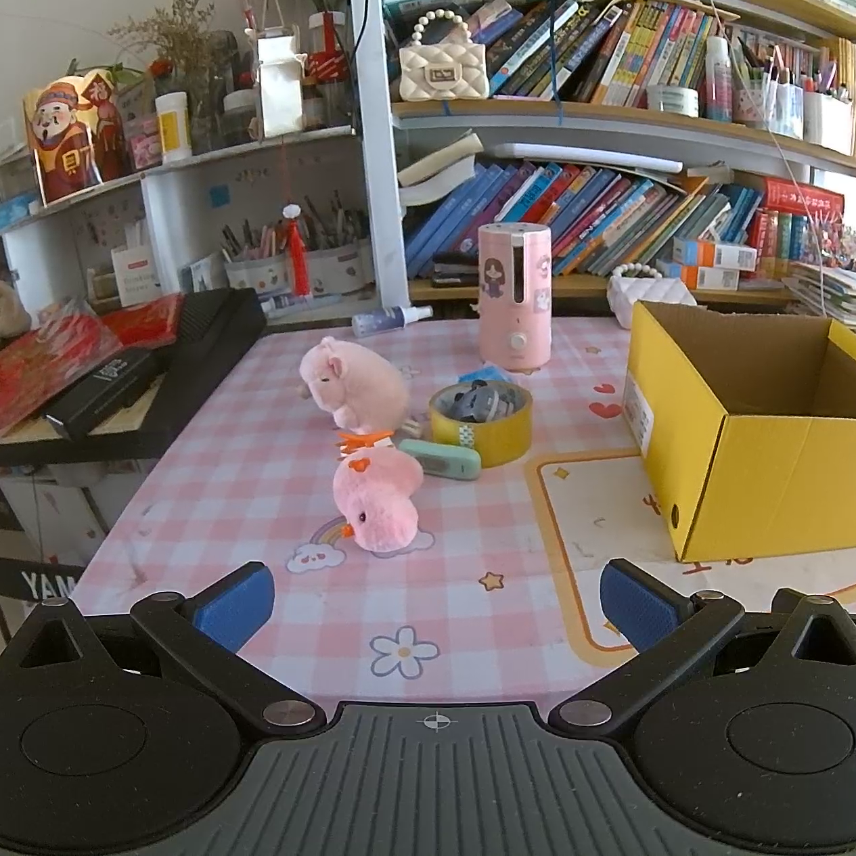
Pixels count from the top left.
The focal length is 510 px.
From the image, the width of the pink pig plush at (356, 391) is estimated at 7.0 cm.
In the real scene, the pink chick plush at (378, 501) and the pink pig plush at (356, 391) are separated by 13.4 cm, point to point.
In real life, the pink pig plush at (356, 391) is about 10.6 cm long.
Of the two, the pink chick plush at (378, 501) and the pink pig plush at (356, 391), the farther is the pink pig plush.
